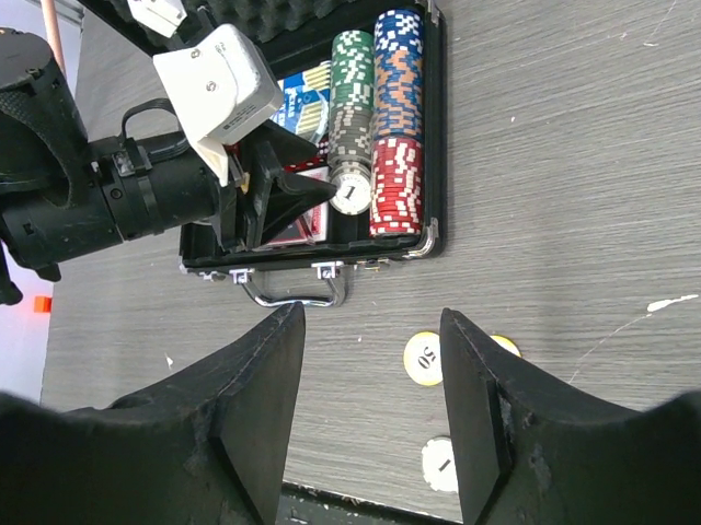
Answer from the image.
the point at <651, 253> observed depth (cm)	27.8
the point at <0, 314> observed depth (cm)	76.2
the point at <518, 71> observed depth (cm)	34.5
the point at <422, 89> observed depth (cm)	35.9
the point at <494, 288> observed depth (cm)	33.5
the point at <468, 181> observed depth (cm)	35.8
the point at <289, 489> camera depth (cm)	42.5
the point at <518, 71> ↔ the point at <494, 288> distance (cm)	16.3
